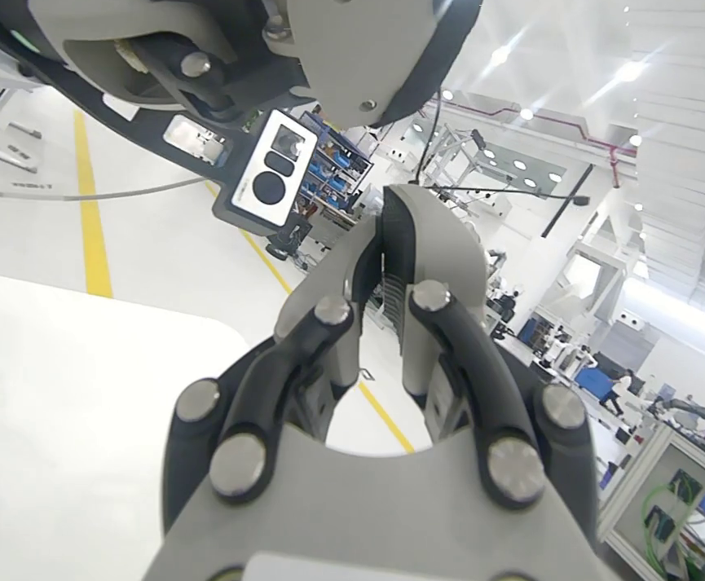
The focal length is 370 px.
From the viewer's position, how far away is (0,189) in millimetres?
1825

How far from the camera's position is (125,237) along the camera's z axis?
221.3 cm

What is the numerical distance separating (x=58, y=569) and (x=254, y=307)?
7.419 feet

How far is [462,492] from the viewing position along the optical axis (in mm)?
62

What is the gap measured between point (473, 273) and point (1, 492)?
366mm

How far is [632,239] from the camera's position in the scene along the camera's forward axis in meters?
6.015

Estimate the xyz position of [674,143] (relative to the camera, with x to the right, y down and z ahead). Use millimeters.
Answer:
(3921, -1769, 3824)

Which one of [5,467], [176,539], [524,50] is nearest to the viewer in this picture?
[176,539]

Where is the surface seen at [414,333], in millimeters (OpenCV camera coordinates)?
(15, 9, 91)

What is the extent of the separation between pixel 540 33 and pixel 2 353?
5552 millimetres

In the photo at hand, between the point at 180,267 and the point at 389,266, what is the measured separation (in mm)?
2454

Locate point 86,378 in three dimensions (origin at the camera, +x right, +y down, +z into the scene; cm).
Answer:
(-26.4, 7.9, 41.7)

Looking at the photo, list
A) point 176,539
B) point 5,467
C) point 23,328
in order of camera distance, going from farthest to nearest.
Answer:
point 23,328, point 5,467, point 176,539

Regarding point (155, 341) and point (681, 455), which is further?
point (681, 455)

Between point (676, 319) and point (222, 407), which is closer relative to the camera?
point (222, 407)

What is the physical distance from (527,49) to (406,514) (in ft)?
19.178

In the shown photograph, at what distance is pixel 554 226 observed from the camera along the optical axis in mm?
5962

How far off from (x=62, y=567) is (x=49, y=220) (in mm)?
2123

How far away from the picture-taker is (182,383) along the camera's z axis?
49.7cm

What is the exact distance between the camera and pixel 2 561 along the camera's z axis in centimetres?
27.8

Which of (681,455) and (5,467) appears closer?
(5,467)

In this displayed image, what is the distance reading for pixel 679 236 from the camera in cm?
527.8

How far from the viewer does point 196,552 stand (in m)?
0.058
